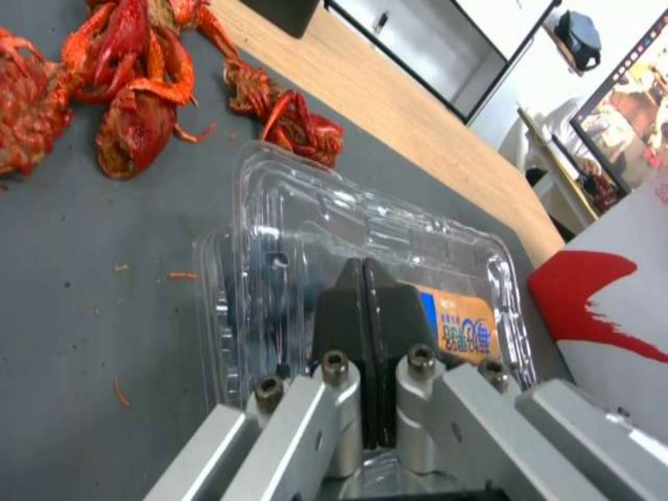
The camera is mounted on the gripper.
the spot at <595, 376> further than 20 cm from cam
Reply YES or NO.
YES
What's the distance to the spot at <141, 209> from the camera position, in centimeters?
~16.0 cm
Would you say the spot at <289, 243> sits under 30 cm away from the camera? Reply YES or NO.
YES
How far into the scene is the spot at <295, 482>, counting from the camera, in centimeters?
~7.2 cm
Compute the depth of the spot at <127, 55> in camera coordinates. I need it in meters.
~0.162 m
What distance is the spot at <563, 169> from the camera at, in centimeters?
~129.7 cm
